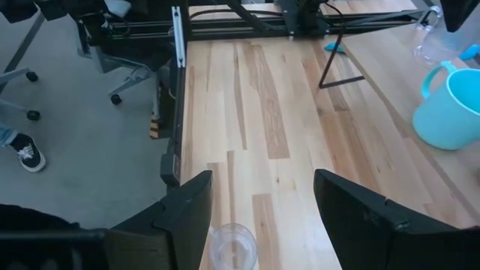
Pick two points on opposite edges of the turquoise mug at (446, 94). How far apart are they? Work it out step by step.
Physical span ≈ 12.7 cm
Edge pixels: (446, 61), (446, 148)
Span in pixels = 148 − 61 = 87 px
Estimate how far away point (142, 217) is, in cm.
6.4
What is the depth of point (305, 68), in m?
0.663
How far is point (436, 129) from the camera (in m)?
0.338
